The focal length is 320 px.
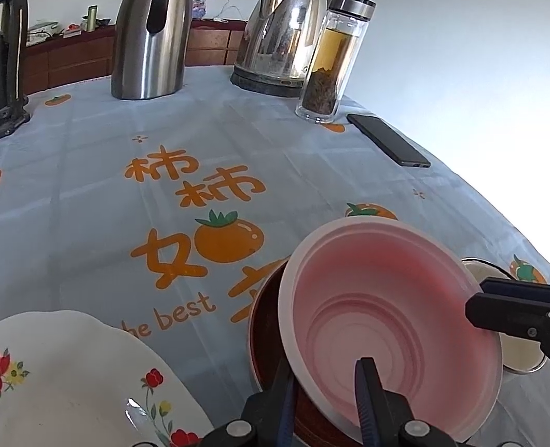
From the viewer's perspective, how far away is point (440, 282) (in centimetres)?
15.4

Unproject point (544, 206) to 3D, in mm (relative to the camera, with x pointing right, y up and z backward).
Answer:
(1185, 145, -1063)

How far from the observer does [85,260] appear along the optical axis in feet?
0.691

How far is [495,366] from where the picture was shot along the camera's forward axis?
0.373 feet

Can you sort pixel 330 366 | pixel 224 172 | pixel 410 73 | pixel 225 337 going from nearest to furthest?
pixel 330 366 → pixel 225 337 → pixel 224 172 → pixel 410 73

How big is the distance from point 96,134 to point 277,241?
291 mm

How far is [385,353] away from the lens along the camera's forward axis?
0.507 ft

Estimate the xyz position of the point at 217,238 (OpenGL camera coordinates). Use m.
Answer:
(-0.045, -0.011, -0.250)

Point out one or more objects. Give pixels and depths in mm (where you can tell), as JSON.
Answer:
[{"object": "glossy white flowered plate", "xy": [51, 426]}, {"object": "pale pink ribbed plastic bowl", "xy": [393, 327], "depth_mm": 162}, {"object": "dark red bowl", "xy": [269, 338]}]

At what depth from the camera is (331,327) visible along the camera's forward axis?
15.8 cm

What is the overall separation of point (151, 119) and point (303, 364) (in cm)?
40.5

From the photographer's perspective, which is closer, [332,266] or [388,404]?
[388,404]

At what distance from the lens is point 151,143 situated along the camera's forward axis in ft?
1.154

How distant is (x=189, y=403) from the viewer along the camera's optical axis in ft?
0.370

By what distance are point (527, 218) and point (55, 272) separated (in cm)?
162.9

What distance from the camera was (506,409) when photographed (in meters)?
0.163

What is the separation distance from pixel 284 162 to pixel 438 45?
5.453ft

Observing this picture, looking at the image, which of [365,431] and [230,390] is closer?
[365,431]
